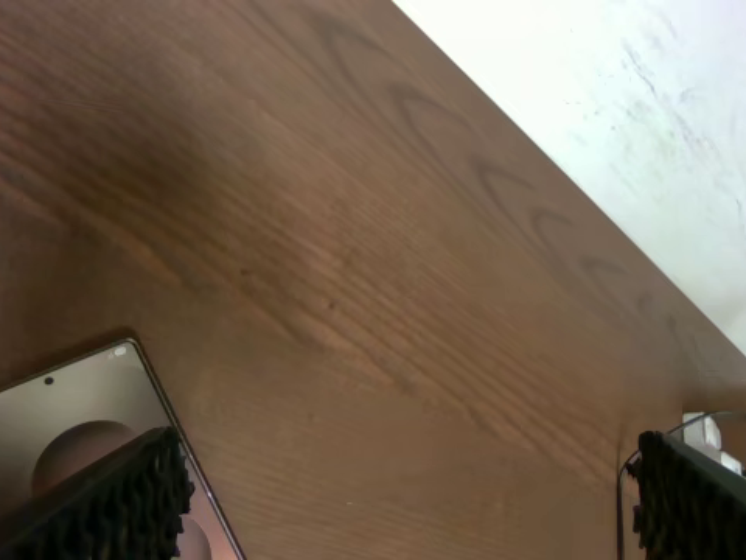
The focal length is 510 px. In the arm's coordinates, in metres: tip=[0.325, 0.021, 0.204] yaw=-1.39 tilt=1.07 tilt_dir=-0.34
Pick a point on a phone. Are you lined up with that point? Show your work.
Phone: pixel (22, 436)
Where the gripper would land if lowered vertically: (119, 477)
Error right in the image ≈ -0.043 m
Error up in the image ≈ 0.014 m
Image right, in the arm's axes = (cos(yaw), sin(yaw)) = (cos(-1.39), sin(-1.39)) = (0.180, -0.984)
Image up, in the arm's axes = (-sin(yaw), cos(yaw)) = (0.984, 0.180)
Move = error right × image right + error up × image up = -0.043 × (0.180, -0.984) + 0.014 × (0.984, 0.180) = (0.006, 0.045) m
Goal = tip + move = (0.325, 0.021) + (0.006, 0.045) = (0.331, 0.066) m
Distance to move = √(0.006² + 0.045²) = 0.045 m
Lined up (within 0.02 m)? 0.045 ≥ 0.02, so no
